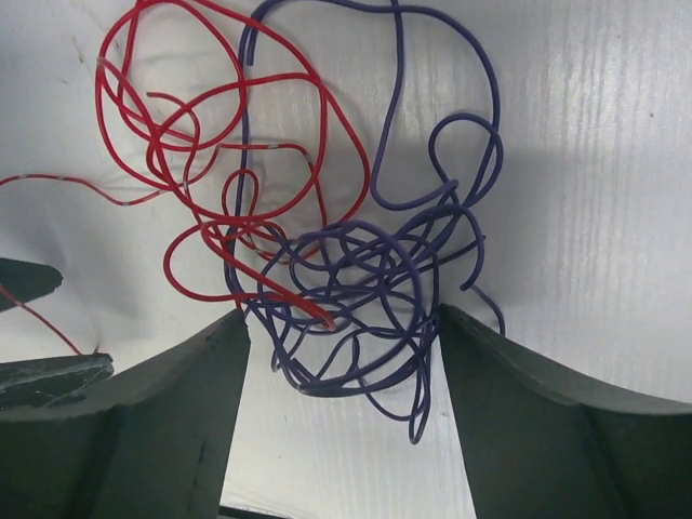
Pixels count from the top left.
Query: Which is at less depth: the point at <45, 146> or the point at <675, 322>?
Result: Looking at the point at <45, 146> and the point at <675, 322>, what sits nearer the lens is the point at <675, 322>.
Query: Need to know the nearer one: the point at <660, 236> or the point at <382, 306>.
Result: Of the point at <660, 236> and the point at <382, 306>, nearest the camera position is the point at <660, 236>.
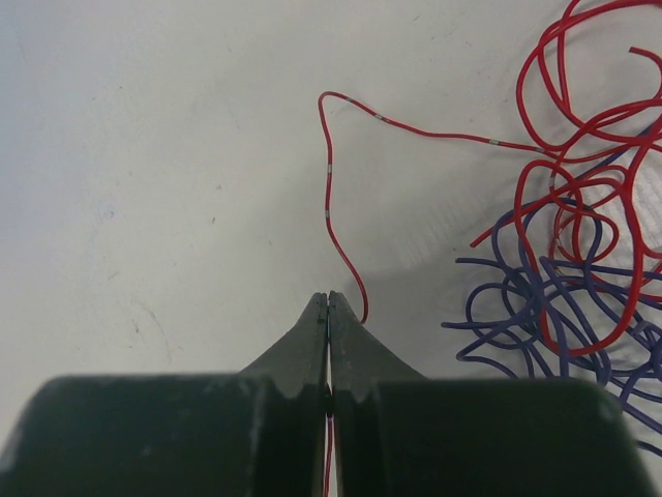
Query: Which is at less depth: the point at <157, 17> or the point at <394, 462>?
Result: Looking at the point at <157, 17> and the point at <394, 462>, what sits nearer the lens is the point at <394, 462>.
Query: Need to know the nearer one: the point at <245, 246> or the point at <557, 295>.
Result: Of the point at <245, 246> and the point at <557, 295>, nearest the camera position is the point at <557, 295>.
